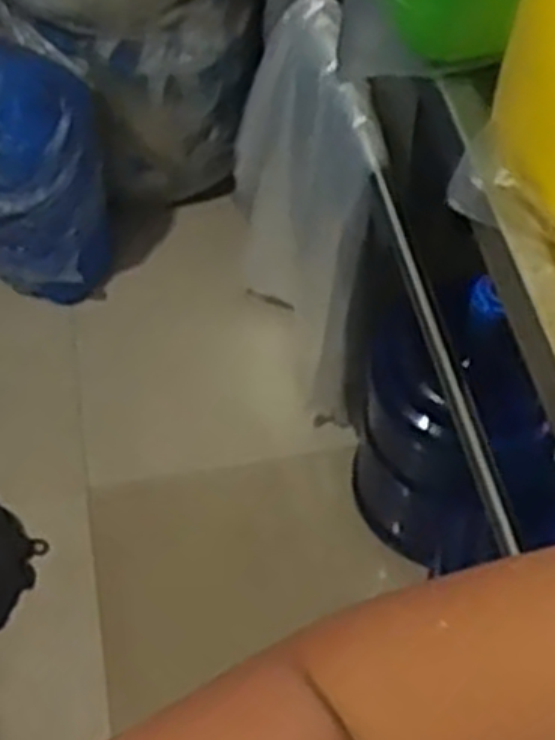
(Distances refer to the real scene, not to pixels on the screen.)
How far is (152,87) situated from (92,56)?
0.10m

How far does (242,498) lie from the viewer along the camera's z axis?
1.57m

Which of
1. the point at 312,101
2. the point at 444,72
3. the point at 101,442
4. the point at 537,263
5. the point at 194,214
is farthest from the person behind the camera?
the point at 194,214

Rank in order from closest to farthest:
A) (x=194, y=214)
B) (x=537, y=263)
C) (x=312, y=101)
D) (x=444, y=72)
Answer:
1. (x=537, y=263)
2. (x=444, y=72)
3. (x=312, y=101)
4. (x=194, y=214)

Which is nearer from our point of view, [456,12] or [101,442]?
[456,12]

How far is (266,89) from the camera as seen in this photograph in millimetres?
1341

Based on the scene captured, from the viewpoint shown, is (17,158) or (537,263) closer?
(537,263)

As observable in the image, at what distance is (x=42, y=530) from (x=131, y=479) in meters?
0.14

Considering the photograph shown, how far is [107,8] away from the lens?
1357 mm

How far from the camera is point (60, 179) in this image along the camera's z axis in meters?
1.42

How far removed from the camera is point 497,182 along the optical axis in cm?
71.6

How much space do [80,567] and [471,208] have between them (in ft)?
3.03

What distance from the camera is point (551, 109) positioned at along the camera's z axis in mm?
662

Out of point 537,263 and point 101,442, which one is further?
point 101,442

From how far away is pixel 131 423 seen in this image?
154.4 cm

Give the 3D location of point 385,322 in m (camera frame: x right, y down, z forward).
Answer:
(0.124, -0.054, 1.253)

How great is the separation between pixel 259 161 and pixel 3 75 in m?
0.34

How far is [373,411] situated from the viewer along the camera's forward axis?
4.505ft

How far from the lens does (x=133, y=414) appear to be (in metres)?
1.55

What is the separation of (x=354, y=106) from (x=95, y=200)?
1.672 ft

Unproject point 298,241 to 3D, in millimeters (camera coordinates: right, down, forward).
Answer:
(27, -166, 1406)

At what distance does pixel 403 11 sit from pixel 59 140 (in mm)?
696

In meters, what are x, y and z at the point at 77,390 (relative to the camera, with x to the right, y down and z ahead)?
(-0.293, 0.030, 1.579)
